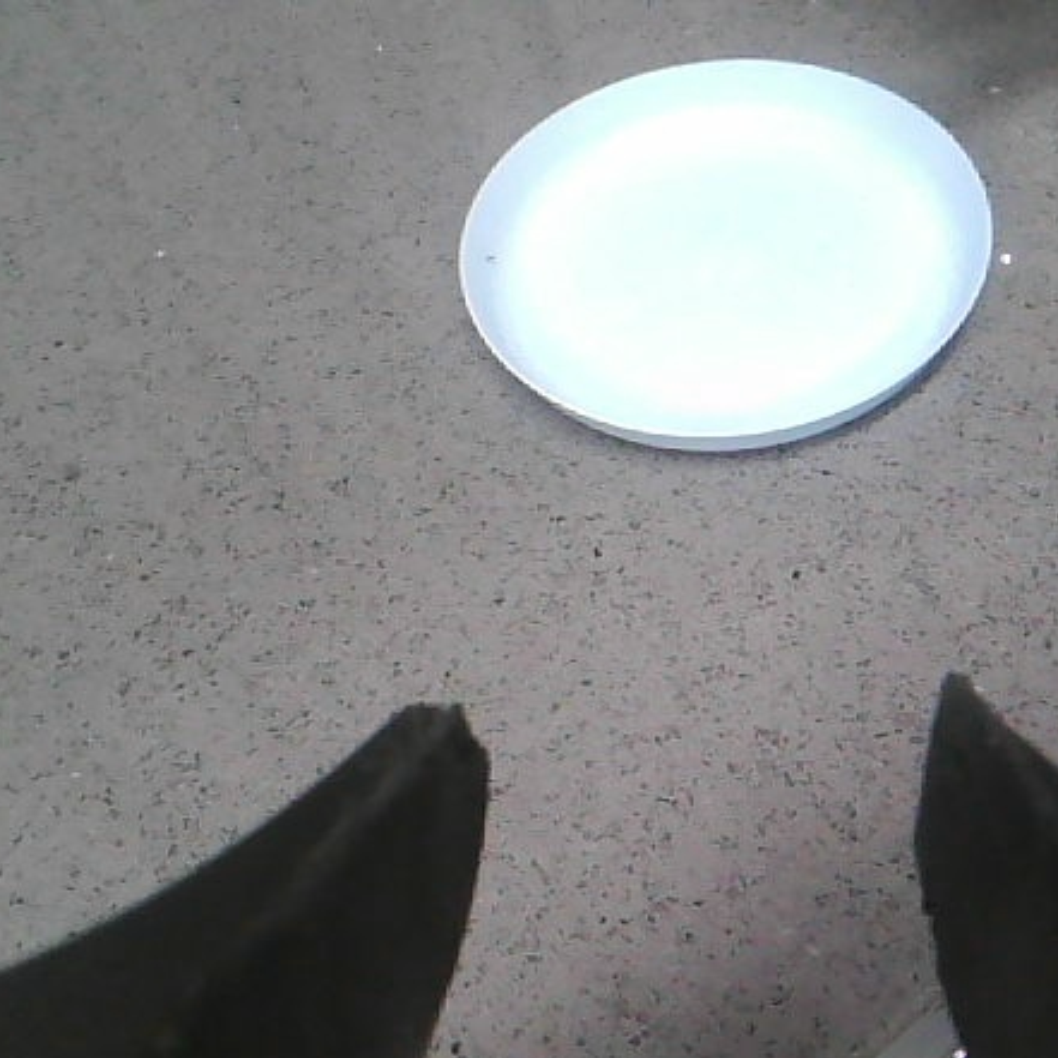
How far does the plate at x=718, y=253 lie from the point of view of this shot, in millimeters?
about 425 millimeters
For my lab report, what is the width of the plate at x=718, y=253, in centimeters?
about 18.3 centimeters
